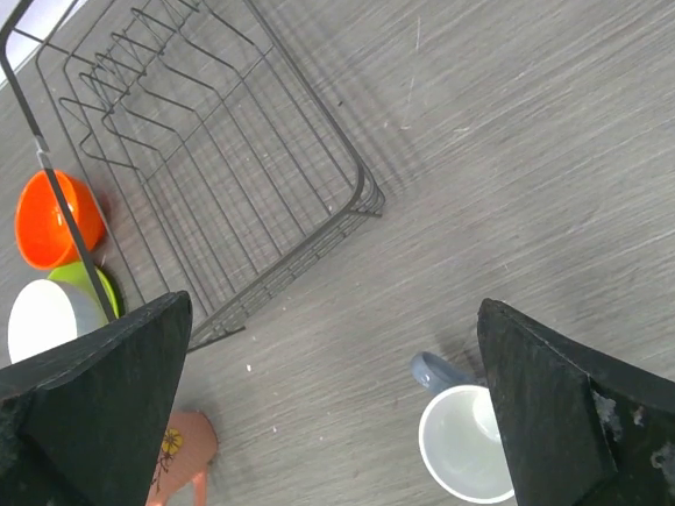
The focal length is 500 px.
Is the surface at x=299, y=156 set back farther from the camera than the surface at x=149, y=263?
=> No
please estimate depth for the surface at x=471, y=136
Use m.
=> 0.398 meters
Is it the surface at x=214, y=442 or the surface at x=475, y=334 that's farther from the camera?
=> The surface at x=214, y=442
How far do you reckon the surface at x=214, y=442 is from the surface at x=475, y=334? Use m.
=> 0.280 meters
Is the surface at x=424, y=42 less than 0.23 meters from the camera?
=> No
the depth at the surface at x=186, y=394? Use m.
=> 0.522 meters
